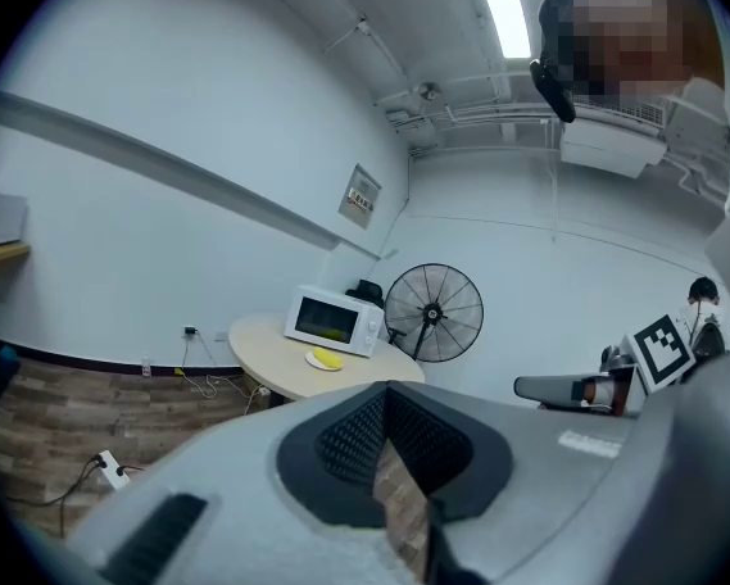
Checking the corn cob near 331,361 against the spot at 454,208, the one with less depth is the corn cob near 331,361.
The estimated distance from the spot at 454,208 to the corn cob near 331,361 is 2.06 meters.
The distance from the camera to the spot at 540,367 comes out to 1.22 meters.
The spot at 538,302 lies at roughly 1.33 meters from the camera.
The range from the camera to the spot at 534,235 is 1.40 meters.
From the viewpoint of this photo, the spot at 435,259 is 1.99 meters away.
Comparing the spot at 331,243 with the spot at 488,331, the nearer to the camera is the spot at 488,331.
